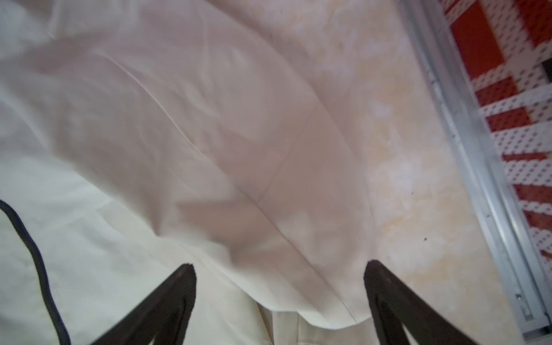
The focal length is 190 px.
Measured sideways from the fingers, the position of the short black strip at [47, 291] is 27.0 centimeters left.
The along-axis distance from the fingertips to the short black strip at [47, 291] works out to 7.8 centimeters.
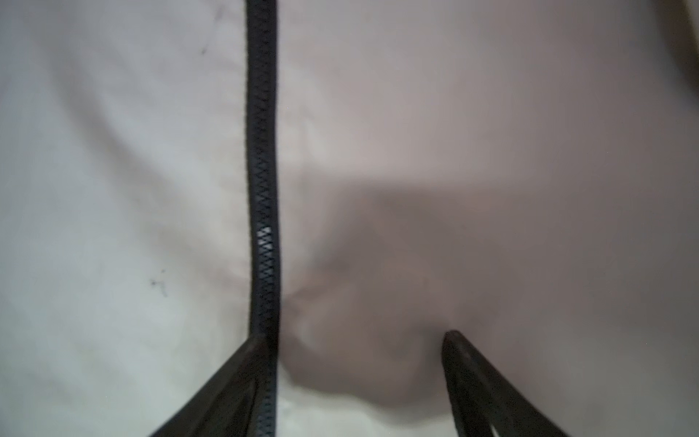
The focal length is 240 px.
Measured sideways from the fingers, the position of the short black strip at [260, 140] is 3.5 centimeters left.
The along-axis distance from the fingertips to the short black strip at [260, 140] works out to 3.3 centimeters.
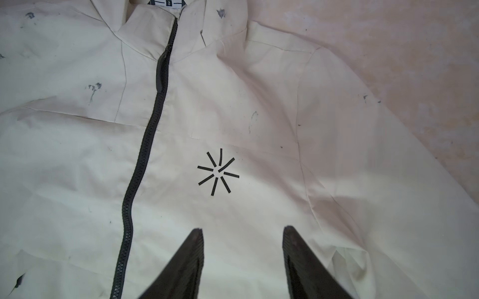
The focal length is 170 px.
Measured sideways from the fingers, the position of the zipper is 11.2 centimeters left.
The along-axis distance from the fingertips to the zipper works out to 20.2 centimeters.
